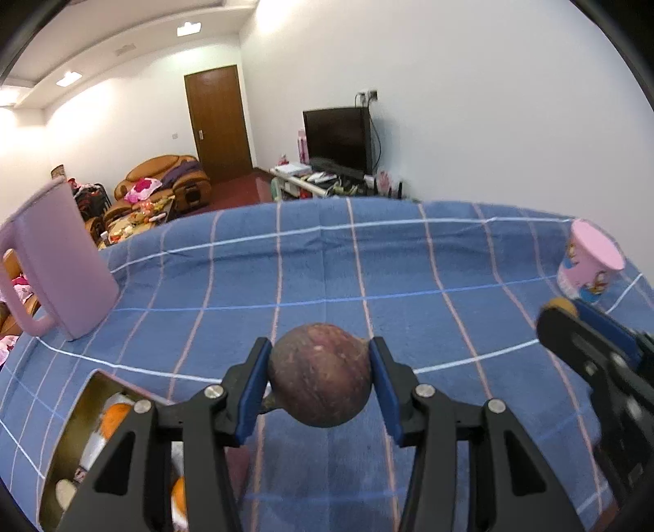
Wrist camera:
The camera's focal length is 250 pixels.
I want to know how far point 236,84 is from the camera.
Somewhere near 2987 millimeters.

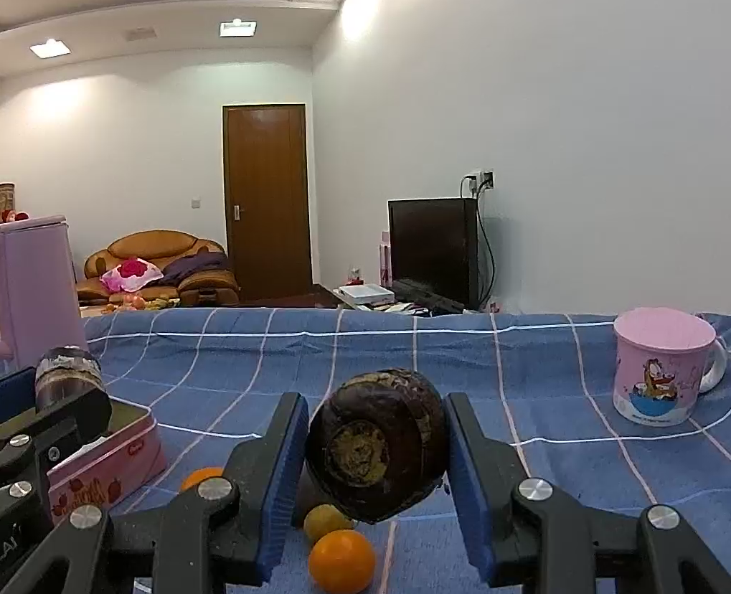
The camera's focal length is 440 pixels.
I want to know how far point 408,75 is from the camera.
Somewhere near 2267 millimeters.

